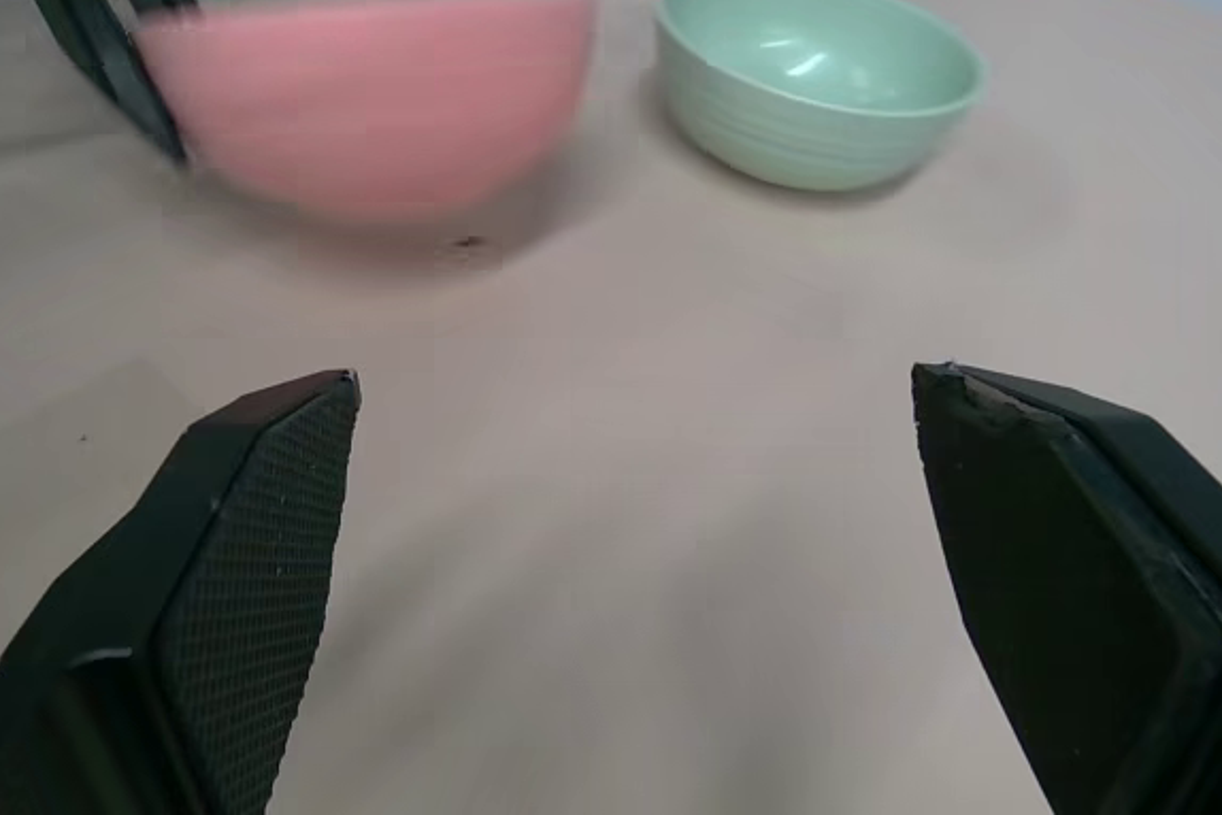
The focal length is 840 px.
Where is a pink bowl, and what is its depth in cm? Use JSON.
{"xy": [375, 90], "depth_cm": 20.5}
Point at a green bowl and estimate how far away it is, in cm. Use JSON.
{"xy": [820, 69], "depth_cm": 37.9}
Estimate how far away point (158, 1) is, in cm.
25.3
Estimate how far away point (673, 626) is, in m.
0.193
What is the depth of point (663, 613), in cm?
19.5
